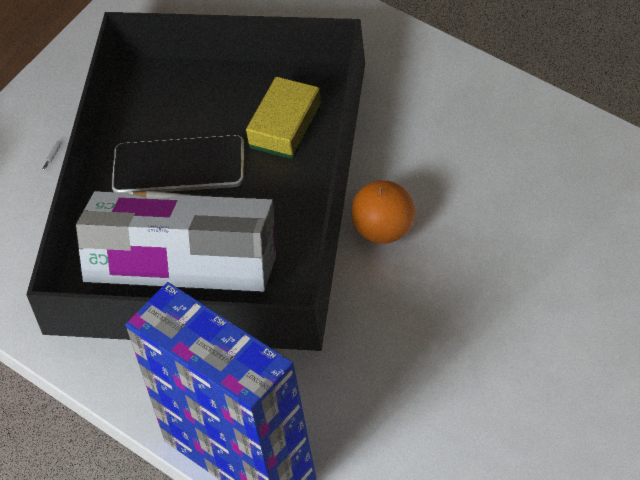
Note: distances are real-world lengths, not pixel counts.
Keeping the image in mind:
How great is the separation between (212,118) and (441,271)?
34.3 centimetres

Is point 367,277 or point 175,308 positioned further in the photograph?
point 367,277

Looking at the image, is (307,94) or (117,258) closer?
(117,258)

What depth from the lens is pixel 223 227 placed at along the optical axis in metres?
1.764

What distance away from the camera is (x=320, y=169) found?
191.3cm

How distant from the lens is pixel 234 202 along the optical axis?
1.809 metres

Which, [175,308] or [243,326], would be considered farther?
[243,326]

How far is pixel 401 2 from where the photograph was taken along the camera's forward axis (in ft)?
9.752

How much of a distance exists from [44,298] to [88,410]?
0.405 feet

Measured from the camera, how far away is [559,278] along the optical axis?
1799 mm

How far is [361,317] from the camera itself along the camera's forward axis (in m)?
1.793

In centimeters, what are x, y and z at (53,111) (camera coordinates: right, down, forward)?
(-31.2, -15.1, 200.7)

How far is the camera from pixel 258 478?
160.9cm

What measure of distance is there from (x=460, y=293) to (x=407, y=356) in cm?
9.5

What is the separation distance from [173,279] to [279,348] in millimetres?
134

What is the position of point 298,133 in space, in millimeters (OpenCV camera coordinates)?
(-24, -119, 1917)

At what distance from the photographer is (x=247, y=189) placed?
1.906 meters
